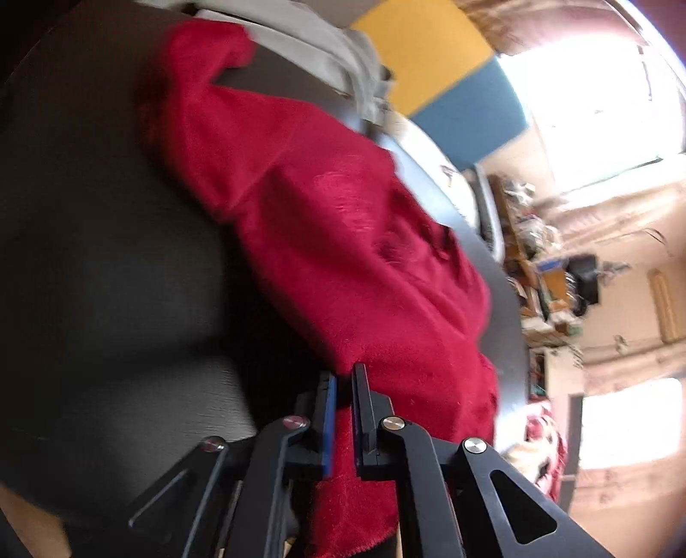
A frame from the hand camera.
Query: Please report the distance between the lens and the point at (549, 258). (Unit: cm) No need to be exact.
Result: 130
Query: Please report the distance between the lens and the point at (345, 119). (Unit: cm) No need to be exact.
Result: 32
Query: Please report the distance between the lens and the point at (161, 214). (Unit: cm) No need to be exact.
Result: 15
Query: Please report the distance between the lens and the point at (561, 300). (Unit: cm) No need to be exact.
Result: 164
